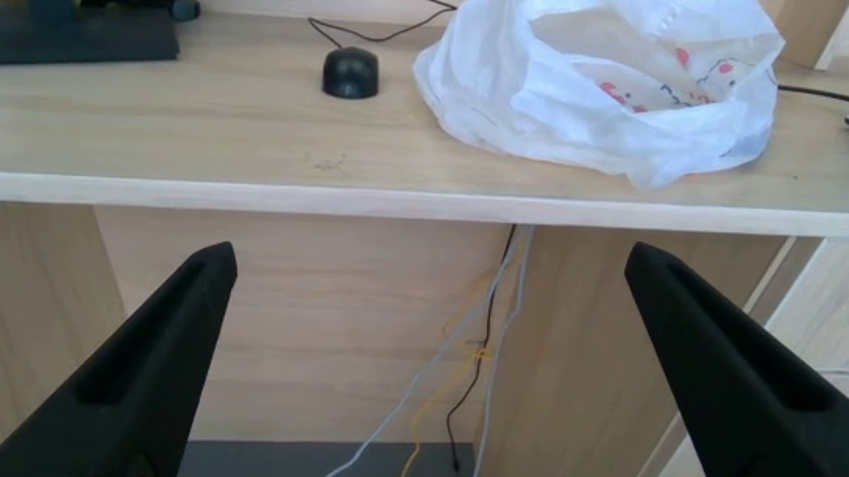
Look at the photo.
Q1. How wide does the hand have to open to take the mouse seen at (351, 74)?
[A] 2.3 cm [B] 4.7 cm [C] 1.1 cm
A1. B

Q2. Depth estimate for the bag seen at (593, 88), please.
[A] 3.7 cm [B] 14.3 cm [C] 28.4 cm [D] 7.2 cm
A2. C

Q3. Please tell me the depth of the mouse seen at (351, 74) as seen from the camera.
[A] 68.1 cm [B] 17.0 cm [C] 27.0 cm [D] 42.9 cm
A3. D

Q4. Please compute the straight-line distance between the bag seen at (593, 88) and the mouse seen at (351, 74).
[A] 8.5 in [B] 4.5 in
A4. A

